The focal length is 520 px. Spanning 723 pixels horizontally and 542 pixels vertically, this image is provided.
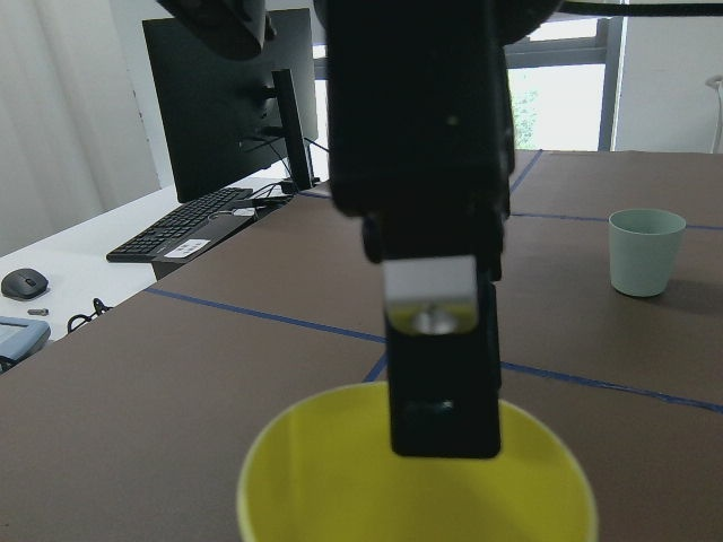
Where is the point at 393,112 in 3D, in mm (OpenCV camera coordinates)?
(6, -28, 92)

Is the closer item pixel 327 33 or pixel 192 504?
pixel 327 33

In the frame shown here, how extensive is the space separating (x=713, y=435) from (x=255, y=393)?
39.7cm

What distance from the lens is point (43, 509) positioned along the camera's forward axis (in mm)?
415

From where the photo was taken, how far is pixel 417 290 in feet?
0.313

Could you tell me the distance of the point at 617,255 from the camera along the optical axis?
0.598m

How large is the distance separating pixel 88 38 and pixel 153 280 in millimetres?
1517

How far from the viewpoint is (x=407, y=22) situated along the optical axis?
0.094 meters

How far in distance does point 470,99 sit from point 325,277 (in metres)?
0.642

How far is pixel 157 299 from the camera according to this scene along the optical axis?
0.718 metres

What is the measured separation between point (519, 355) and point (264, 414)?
0.846 ft

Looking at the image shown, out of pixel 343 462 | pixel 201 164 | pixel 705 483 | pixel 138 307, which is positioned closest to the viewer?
pixel 343 462

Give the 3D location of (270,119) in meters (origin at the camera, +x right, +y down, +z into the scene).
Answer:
(-0.197, -0.335, 1.139)

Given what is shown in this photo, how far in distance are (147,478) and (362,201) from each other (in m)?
0.427

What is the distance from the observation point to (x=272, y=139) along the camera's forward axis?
3.795ft

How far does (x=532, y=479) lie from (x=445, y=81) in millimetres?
104

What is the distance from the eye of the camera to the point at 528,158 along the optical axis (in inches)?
44.39

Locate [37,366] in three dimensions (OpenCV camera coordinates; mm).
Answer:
(-372, 107, 601)

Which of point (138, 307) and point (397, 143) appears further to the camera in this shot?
point (138, 307)

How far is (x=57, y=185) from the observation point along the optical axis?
2.357 meters

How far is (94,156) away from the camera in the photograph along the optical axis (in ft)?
7.392

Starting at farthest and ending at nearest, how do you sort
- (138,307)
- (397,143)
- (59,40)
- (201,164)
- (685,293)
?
1. (59,40)
2. (201,164)
3. (138,307)
4. (685,293)
5. (397,143)
